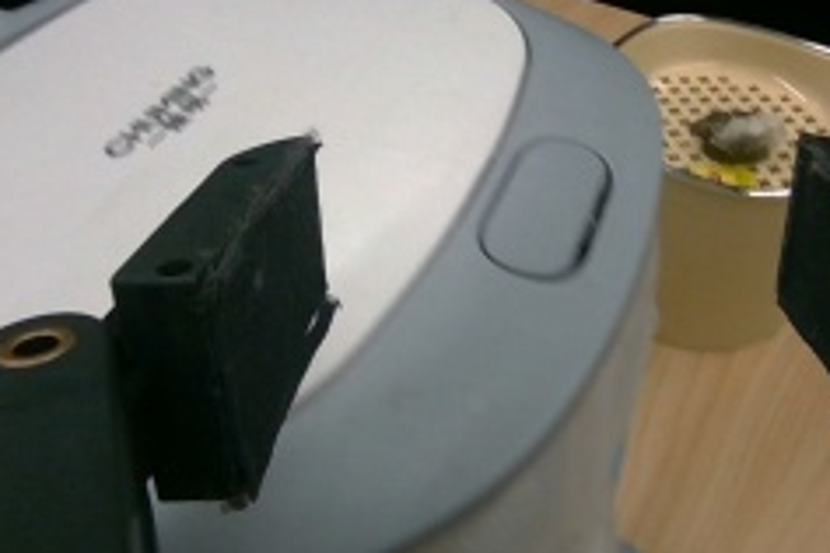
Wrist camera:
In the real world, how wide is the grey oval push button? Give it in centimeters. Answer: 2.1 cm
